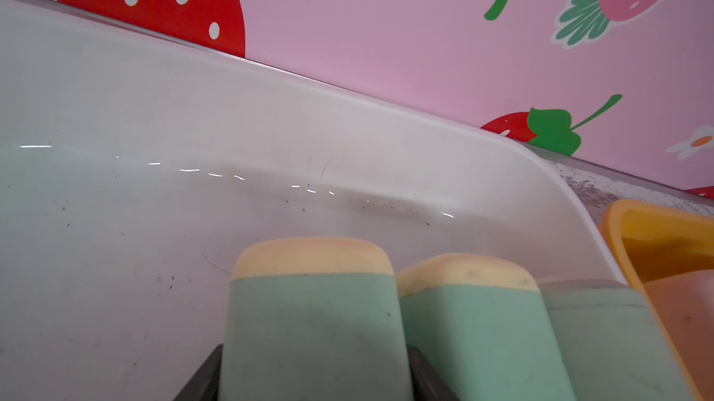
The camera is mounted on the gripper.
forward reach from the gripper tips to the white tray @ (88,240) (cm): 5.7
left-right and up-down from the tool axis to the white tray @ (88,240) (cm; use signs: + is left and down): +12.1, -0.4
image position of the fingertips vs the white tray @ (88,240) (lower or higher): lower
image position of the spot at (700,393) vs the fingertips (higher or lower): lower
